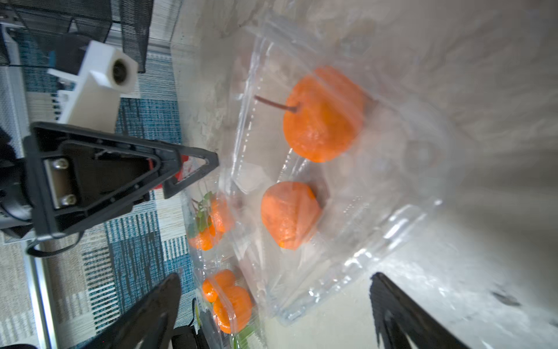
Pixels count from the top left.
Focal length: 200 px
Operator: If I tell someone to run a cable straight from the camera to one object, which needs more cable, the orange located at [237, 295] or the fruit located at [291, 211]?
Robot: the orange
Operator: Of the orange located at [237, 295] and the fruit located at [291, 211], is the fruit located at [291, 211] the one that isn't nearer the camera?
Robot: no
